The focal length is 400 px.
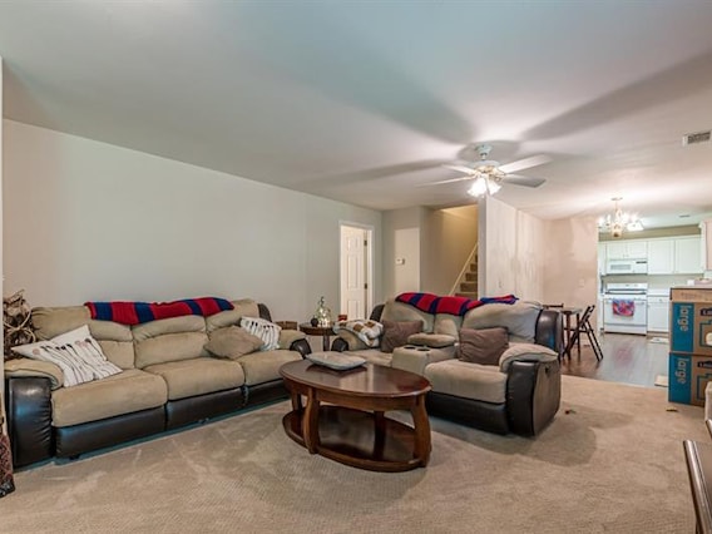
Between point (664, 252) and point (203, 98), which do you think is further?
point (664, 252)

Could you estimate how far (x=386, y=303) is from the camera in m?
4.64

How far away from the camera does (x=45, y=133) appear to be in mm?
3473

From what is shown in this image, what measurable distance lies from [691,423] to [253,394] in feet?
12.1

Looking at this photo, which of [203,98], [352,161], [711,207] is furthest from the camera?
[711,207]

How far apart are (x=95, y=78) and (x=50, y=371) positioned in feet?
6.32

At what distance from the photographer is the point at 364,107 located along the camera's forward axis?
9.73ft

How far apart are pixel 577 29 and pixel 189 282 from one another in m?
4.09

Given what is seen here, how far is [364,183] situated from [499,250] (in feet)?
8.03

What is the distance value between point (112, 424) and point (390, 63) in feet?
9.74

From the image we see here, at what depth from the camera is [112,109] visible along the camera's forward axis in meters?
3.04

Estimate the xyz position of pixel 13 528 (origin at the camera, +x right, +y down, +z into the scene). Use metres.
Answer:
(-1.65, 1.26, 1.94)

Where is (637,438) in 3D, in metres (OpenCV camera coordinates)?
(2.11, 1.28, 3.04)

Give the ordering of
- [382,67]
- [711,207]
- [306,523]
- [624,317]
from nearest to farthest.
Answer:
[306,523] → [382,67] → [711,207] → [624,317]

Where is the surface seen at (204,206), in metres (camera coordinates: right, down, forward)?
(-1.75, -0.70, 4.66)

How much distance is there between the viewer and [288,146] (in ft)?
12.5

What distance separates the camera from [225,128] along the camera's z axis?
3394 millimetres

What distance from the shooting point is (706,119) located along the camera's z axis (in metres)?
3.15

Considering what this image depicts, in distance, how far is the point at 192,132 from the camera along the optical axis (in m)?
3.49

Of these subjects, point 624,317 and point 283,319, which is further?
point 624,317

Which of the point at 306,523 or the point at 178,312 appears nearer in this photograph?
the point at 306,523

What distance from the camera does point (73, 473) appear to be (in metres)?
2.48

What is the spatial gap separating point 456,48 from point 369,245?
507 centimetres
